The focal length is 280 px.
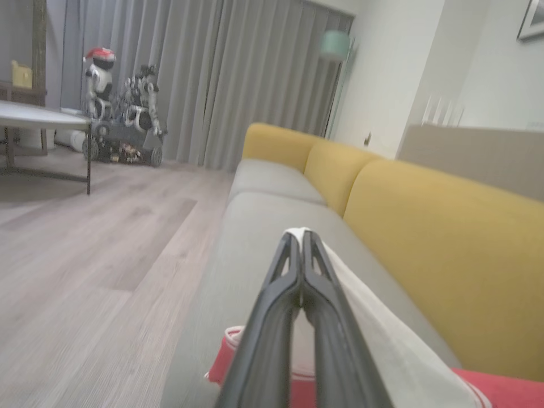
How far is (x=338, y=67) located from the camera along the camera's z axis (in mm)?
3307

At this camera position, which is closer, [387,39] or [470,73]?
[470,73]

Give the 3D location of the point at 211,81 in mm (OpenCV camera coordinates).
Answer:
(-677, -1389, 3275)

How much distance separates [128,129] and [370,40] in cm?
244.2

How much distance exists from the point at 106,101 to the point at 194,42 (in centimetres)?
112.1

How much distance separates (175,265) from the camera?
50.21 inches

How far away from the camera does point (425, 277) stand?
2.396ft

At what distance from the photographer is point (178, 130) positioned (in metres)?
3.39

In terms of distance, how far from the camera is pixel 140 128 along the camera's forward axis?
2.93 m

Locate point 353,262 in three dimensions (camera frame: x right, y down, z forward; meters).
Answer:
(0.247, 0.177, 0.809)

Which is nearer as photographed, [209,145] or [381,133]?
[381,133]

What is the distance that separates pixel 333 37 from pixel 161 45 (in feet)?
6.08

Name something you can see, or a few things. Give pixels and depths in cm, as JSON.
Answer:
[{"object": "yellow backrest", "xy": [474, 243], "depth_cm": 59.8}]

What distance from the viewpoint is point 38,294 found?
945 millimetres

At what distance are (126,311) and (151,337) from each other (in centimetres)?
15.4

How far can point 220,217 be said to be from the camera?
1.96 m

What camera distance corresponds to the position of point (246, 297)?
561 mm

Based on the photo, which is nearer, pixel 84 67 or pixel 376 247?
pixel 376 247
